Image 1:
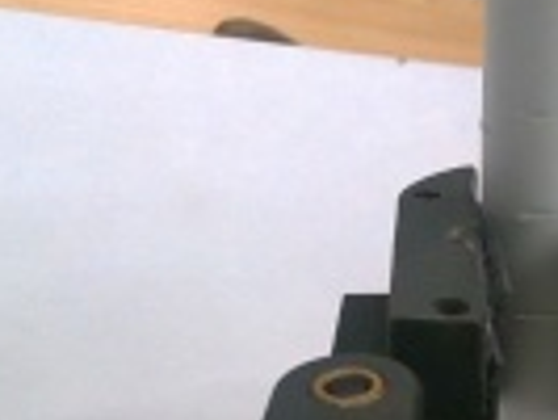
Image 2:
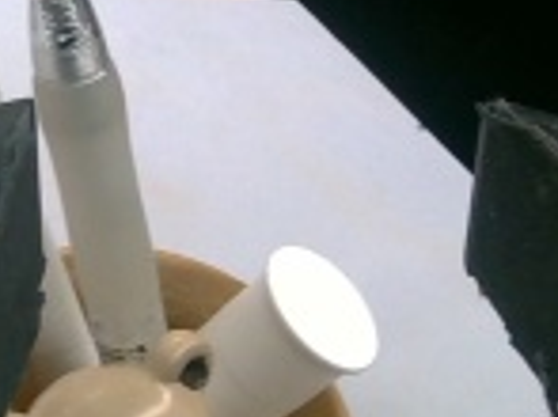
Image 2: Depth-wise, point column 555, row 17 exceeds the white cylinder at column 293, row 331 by 97.1 cm.
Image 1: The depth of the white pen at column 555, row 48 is 8.8 cm.
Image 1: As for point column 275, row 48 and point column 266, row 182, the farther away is point column 275, row 48.
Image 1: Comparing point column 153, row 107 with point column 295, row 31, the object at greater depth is point column 295, row 31.
